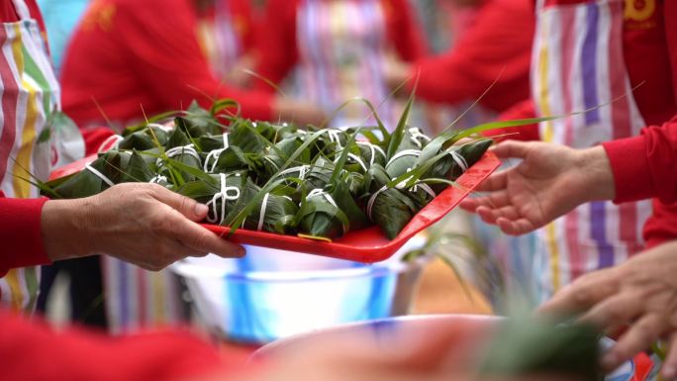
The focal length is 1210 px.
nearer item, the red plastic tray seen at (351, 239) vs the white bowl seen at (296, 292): The red plastic tray
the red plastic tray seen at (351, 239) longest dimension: 43 cm
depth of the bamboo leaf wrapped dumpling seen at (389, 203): 118 cm
